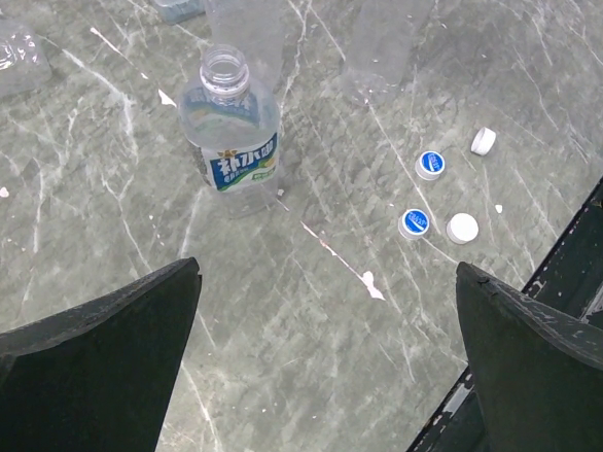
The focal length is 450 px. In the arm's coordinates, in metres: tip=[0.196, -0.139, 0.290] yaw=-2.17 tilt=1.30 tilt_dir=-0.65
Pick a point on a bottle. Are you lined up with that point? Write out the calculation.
Bottle: pixel (228, 110)
Where the gripper would land if it went straight down: (285, 358)
Gap right in the picture ≈ -0.055 m
Gap up in the picture ≈ 0.142 m
Picture right, in the arm's axes = (cos(yaw), sin(yaw)) = (cos(-2.17), sin(-2.17)) = (-0.564, -0.826)
Picture up, in the arm's axes = (-sin(yaw), cos(yaw)) = (0.826, -0.564)
Move = gap right × picture right + gap up × picture up = -0.055 × (-0.564, -0.826) + 0.142 × (0.826, -0.564) = (0.148, -0.035) m
New position = tip + move = (0.196, -0.139) + (0.148, -0.035) = (0.344, -0.174) m
Length of the move = √(0.148² + (-0.035)²) = 0.152 m
Lined up (within 0.02 m)? 0.152 ≥ 0.02, so no
